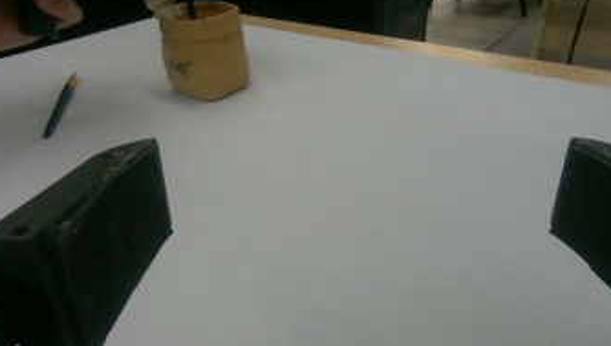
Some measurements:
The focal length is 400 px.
Prompt: Compare the depth of the surface at <337, 107> and the surface at <79, 337>; which is closer to the camera?
Response: the surface at <79, 337>

Prompt: Under 90 cm from the camera, the surface at <107, 119>?
Response: yes

Prompt: I need to know which of the surface at <191, 191> and the surface at <138, 310> is farther from the camera.
Response: the surface at <191, 191>

Prompt: For this image, is the surface at <522, 255> less than 30 cm away from the camera?
Response: yes

Prompt: I'm checking: the surface at <194, 273> further than 35 cm from the camera?
Response: no

Prompt: what is distance between the surface at <191, 191> and the surface at <138, 310>
Answer in cm.
Response: 9.2 cm

Prompt: How far is the surface at <522, 255> located from the surface at <337, 107>? Answer in cm.
Response: 20.5 cm

